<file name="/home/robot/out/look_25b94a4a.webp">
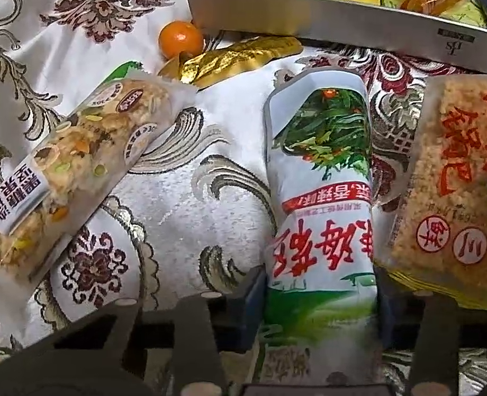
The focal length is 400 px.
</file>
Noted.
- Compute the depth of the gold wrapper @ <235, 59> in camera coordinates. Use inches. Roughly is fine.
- By my estimate, the gold wrapper @ <235, 59> is 9 inches from the camera.
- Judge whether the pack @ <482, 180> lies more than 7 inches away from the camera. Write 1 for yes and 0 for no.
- 0
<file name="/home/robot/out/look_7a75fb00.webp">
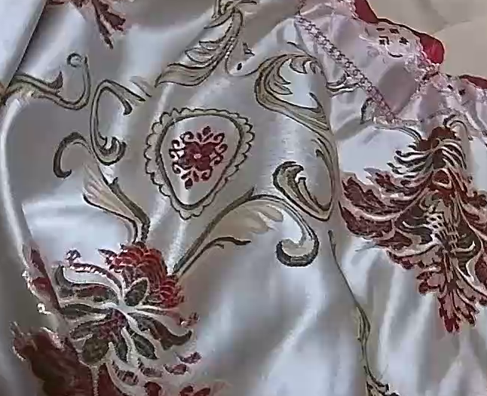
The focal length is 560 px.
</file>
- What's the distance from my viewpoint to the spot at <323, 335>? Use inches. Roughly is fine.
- The distance from the camera to the spot at <323, 335> is 9 inches.
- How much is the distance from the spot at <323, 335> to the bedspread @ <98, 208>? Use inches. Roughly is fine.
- The 3D distance between the spot at <323, 335> and the bedspread @ <98, 208> comes to 5 inches.
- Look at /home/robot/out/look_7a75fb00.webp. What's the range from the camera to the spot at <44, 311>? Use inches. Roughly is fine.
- Seen from the camera, the spot at <44, 311> lies at a depth of 7 inches.
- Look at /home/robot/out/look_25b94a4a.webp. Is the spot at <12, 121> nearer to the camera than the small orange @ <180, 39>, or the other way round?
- Of the small orange @ <180, 39> and the spot at <12, 121>, the lower depth value goes to the spot at <12, 121>.
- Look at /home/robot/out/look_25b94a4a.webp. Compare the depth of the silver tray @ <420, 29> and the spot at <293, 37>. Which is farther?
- Comparing the spot at <293, 37> and the silver tray @ <420, 29>, the more distant object is the spot at <293, 37>.
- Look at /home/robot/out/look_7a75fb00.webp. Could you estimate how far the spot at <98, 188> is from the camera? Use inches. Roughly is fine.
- The photo places the spot at <98, 188> at a depth of 11 inches.
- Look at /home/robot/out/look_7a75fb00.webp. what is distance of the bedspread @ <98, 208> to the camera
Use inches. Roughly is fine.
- The bedspread @ <98, 208> has a depth from the camera of 11 inches.
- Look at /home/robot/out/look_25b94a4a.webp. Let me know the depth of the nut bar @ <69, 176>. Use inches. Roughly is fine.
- The z-distance from the camera to the nut bar @ <69, 176> is 6 inches.
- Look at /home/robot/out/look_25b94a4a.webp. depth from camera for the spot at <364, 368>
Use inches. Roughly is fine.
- The camera is separated from the spot at <364, 368> by 4 inches.
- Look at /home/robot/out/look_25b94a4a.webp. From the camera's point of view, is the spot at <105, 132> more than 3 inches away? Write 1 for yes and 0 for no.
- 1
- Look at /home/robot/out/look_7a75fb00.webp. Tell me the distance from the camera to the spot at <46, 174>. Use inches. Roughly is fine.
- The photo places the spot at <46, 174> at a depth of 10 inches.
